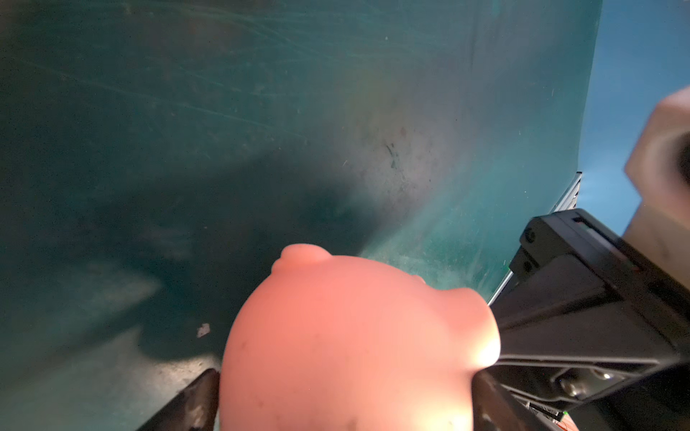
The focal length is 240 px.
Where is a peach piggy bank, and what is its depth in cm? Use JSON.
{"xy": [355, 349], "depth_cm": 7.5}
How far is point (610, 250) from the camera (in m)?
0.127
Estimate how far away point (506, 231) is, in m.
0.330
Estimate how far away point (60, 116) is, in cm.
7.5
